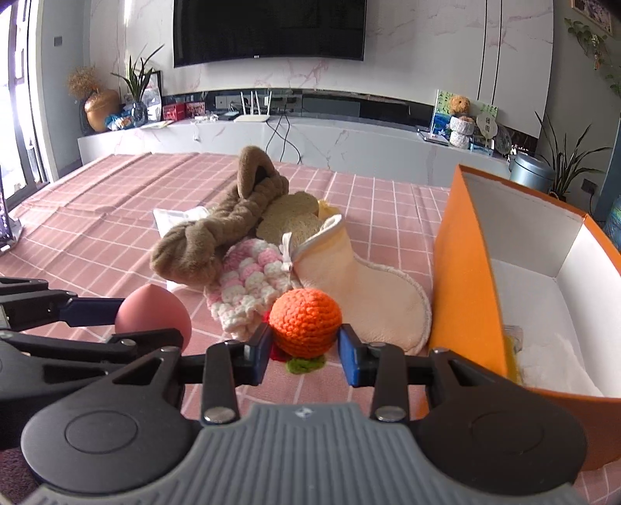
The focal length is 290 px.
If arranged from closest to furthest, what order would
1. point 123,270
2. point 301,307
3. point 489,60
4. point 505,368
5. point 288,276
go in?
point 505,368 → point 301,307 → point 288,276 → point 123,270 → point 489,60

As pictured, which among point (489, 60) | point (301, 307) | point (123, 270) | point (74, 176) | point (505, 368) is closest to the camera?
point (505, 368)

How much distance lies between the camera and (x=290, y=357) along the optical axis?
0.460ft

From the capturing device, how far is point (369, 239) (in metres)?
0.373

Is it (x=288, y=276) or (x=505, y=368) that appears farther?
(x=288, y=276)

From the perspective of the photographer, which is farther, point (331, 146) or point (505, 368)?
point (331, 146)

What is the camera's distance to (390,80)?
1.373m

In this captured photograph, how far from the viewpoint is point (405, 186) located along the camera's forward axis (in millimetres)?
530

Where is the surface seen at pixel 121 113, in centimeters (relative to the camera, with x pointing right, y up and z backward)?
(-144.3, 115.1, -170.3)

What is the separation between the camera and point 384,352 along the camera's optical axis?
94 millimetres

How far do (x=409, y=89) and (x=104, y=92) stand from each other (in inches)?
86.90

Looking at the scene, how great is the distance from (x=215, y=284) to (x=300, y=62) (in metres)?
1.661

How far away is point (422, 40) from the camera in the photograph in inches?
46.14

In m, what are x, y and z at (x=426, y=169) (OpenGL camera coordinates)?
(0.633, 0.491, -1.400)

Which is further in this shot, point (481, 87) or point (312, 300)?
point (481, 87)

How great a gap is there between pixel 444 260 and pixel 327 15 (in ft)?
5.103

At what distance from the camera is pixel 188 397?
0.190 m

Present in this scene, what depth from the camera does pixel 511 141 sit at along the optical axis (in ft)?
4.351

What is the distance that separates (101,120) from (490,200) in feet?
8.165

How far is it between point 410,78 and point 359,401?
5.572 feet

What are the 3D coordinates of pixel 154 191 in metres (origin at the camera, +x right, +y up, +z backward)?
(-0.287, 0.132, -0.483)

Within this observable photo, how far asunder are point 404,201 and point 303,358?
407 millimetres

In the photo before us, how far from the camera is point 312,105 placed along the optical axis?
157.6 centimetres
